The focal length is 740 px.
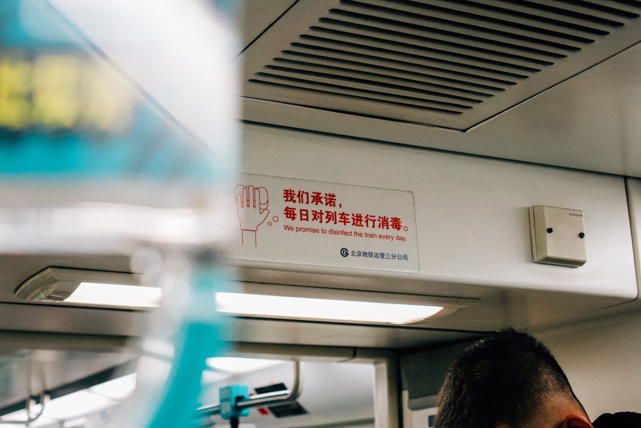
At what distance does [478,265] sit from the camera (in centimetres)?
218

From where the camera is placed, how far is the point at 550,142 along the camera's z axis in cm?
220

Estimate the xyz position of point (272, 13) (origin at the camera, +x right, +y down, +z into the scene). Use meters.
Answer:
(-0.09, -0.39, 1.43)

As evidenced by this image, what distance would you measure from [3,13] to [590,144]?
2074mm

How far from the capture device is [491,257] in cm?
221

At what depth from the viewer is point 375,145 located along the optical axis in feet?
6.94

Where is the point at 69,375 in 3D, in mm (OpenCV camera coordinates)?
(-1113, 716, 3295)

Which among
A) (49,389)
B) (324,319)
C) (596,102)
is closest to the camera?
(596,102)

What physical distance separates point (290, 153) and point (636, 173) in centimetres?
126

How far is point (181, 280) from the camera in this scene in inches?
15.1

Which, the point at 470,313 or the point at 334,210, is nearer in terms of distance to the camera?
the point at 334,210

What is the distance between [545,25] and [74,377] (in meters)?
2.63

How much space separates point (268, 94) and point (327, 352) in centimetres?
162

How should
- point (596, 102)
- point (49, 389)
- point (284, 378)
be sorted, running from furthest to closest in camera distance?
point (284, 378) → point (49, 389) → point (596, 102)

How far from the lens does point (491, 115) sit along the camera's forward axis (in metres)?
1.98

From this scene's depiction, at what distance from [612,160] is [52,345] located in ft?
6.65

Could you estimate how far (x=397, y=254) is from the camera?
2062 mm

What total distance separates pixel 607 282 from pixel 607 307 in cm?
21

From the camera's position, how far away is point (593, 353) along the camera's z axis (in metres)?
2.76

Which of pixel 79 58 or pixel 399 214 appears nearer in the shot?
pixel 79 58

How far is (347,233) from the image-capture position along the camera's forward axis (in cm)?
200

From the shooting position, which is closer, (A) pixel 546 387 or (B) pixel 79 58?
(B) pixel 79 58

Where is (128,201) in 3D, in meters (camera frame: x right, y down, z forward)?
(-0.10, -0.01, 0.39)
